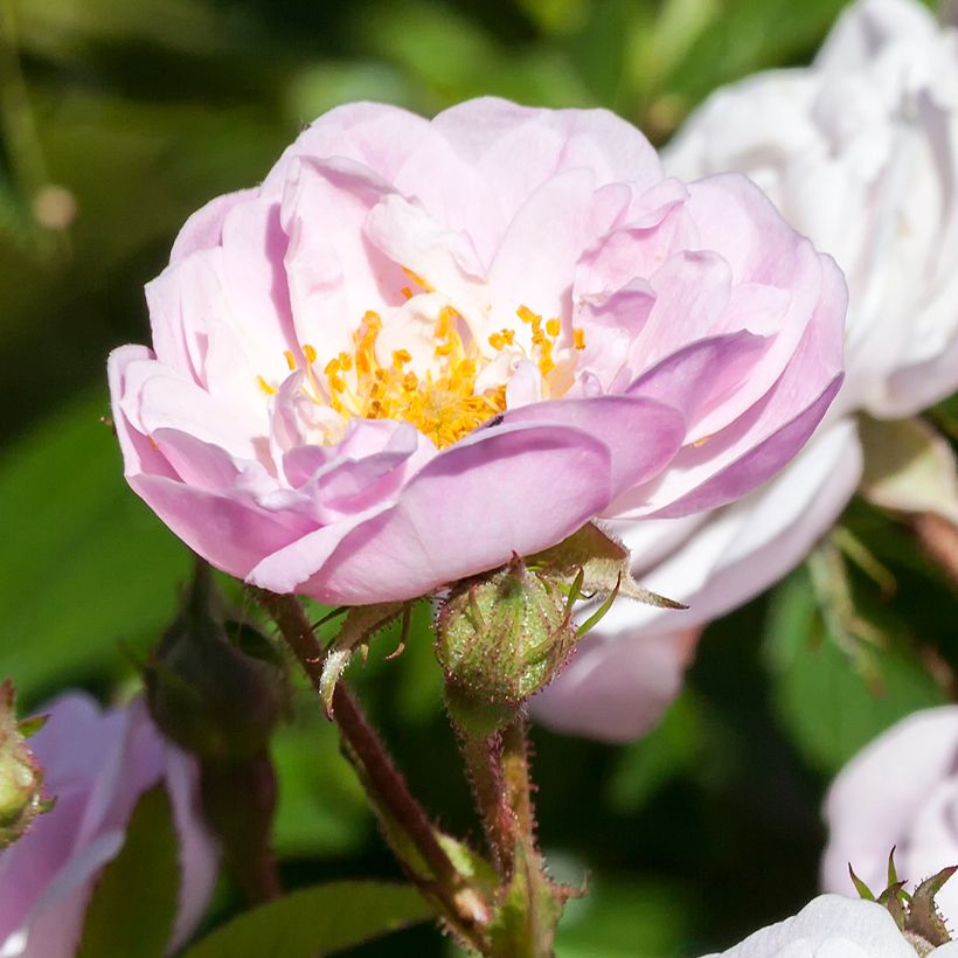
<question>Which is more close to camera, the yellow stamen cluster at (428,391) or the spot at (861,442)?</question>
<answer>the yellow stamen cluster at (428,391)</answer>
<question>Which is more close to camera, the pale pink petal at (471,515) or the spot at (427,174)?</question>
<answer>the pale pink petal at (471,515)</answer>
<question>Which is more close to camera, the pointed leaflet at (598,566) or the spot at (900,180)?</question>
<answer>the pointed leaflet at (598,566)</answer>
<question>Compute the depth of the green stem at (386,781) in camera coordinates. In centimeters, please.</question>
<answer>about 23.5 cm</answer>
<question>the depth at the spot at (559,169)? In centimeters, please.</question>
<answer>about 24.3 cm</answer>
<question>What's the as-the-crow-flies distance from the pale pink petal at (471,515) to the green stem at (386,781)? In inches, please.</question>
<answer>about 1.4 in</answer>
